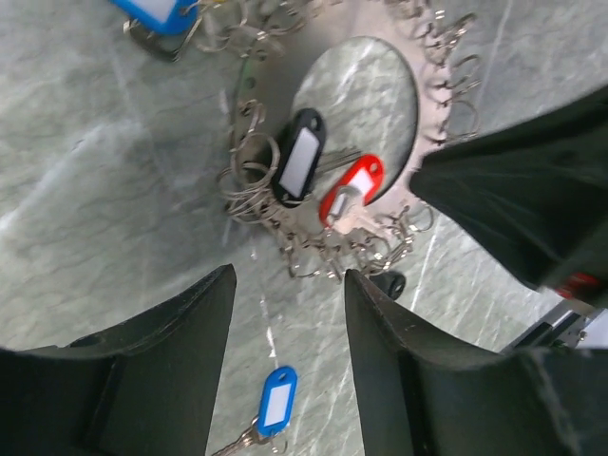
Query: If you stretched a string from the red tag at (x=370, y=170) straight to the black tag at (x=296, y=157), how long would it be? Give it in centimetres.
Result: 5.6
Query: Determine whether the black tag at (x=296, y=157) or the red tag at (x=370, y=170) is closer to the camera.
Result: black tag
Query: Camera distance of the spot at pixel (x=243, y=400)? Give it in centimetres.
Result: 21.5
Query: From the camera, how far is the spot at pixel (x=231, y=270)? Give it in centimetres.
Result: 14.9
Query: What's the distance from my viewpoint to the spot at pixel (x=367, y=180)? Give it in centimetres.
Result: 20.6
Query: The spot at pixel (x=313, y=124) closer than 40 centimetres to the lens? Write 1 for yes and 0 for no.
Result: 1
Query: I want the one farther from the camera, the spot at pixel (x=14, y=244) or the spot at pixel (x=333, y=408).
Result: spot at pixel (x=333, y=408)
